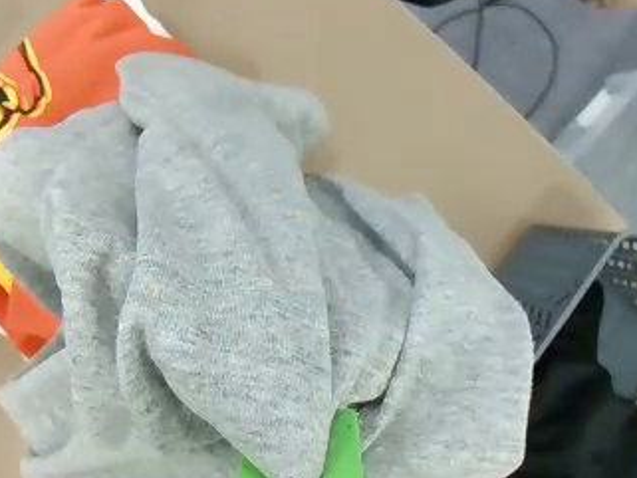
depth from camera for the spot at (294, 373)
12.4 cm from the camera.
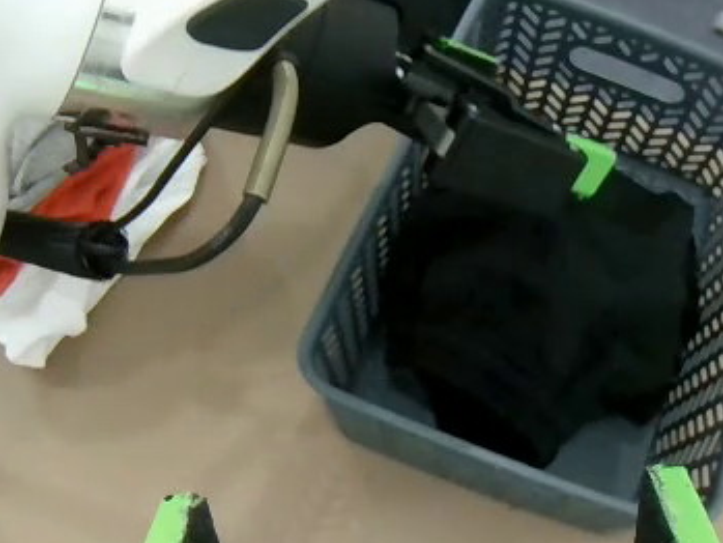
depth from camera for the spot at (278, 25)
18.3 cm from the camera.
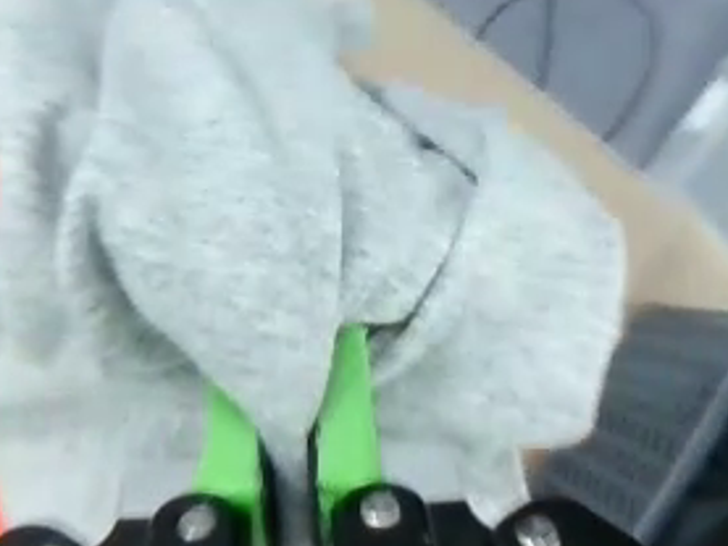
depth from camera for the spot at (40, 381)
14.8 cm from the camera.
